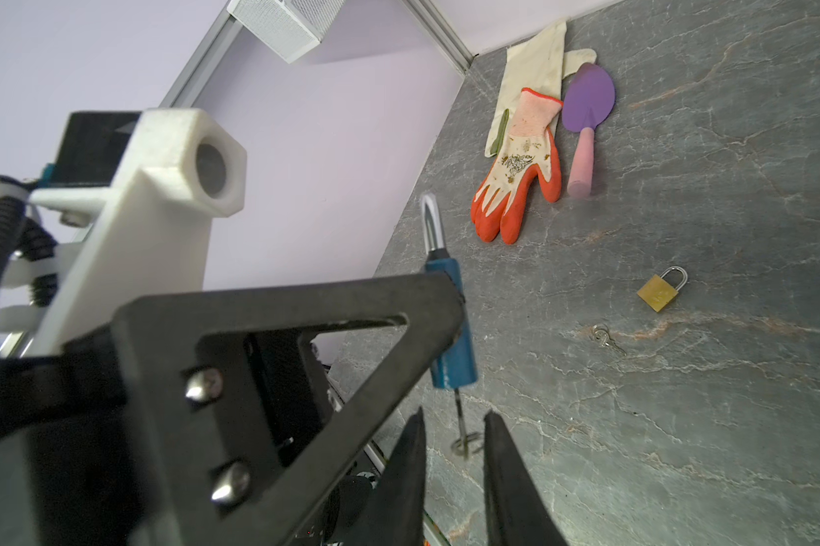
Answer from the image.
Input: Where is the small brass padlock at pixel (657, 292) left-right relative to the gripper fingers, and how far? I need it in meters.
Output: 0.187 m to the right or so.
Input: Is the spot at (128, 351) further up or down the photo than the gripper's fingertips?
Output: In the photo, the spot at (128, 351) appears further up.
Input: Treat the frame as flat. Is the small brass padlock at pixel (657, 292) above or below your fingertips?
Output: In the frame, the small brass padlock at pixel (657, 292) is above the fingertips.
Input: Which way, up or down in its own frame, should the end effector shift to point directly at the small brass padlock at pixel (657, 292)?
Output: It's down in the gripper's frame.
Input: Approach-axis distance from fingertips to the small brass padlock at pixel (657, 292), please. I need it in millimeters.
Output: 187 mm ahead.
